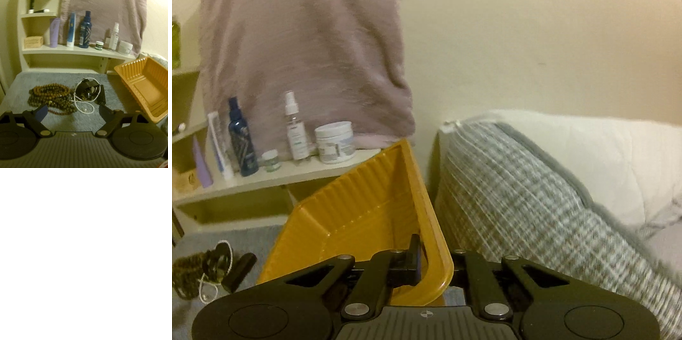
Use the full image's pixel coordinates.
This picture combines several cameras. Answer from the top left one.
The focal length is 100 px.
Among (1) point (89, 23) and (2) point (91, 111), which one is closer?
(2) point (91, 111)

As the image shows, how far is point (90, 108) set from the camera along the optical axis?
0.253 meters

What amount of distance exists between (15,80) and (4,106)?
12.0cm

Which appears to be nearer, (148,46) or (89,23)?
(89,23)

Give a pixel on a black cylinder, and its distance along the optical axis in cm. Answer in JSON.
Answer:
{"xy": [101, 97], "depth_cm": 27.4}

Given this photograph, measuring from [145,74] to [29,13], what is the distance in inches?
21.44

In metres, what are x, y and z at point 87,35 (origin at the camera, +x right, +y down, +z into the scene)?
(0.017, -0.181, 0.331)

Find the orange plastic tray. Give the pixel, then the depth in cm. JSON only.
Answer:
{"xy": [151, 90], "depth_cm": 33.0}

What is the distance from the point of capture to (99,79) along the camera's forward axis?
0.371 m

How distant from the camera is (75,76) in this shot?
362 millimetres

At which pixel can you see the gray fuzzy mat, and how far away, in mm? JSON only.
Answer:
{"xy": [55, 80], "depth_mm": 324}

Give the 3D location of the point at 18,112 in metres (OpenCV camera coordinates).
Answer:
(-0.162, 0.072, 0.193)

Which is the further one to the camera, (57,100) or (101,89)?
(101,89)

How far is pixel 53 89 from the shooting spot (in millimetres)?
269

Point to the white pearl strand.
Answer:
[84, 103]

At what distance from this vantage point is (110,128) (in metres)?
0.065

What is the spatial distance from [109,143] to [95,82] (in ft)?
0.786

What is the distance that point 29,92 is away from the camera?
0.251 m

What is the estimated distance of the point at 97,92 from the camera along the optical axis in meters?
0.279

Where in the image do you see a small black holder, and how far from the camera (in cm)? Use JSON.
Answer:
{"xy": [89, 89], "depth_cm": 26.3}

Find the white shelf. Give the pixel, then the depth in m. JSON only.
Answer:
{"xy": [76, 51], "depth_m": 0.323}

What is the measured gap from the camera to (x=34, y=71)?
0.338 meters

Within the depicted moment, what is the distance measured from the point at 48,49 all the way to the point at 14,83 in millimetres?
171
